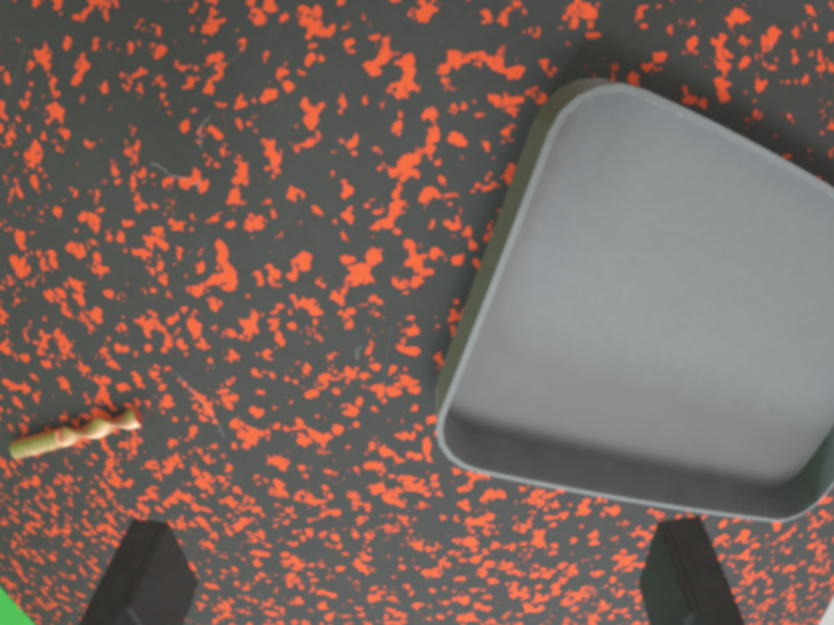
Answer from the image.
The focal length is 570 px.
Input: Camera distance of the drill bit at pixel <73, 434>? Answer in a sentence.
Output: The distance between the lens and the drill bit at pixel <73, 434> is 20.7 cm.
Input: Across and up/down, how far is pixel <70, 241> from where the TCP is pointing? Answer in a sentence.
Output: Pointing the fingers straight at pixel <70, 241> calls for a shift of 13.0 cm left and 3.0 cm up.
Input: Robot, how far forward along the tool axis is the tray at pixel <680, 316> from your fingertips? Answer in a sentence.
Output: The tray at pixel <680, 316> lies ahead of the gripper tips, along the gripper axis, by 10.3 cm.
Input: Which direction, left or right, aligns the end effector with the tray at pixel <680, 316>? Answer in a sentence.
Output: The side of the gripper that the tray at pixel <680, 316> is on is the right.
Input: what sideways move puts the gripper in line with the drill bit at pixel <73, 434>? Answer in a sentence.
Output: The lateral offset of the drill bit at pixel <73, 434> from the gripper fingertips is 15.5 cm left.
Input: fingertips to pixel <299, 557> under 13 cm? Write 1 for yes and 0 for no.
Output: 0
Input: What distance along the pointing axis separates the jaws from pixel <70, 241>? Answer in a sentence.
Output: The along-axis distance from the fingertips to pixel <70, 241> works out to 10.2 cm.
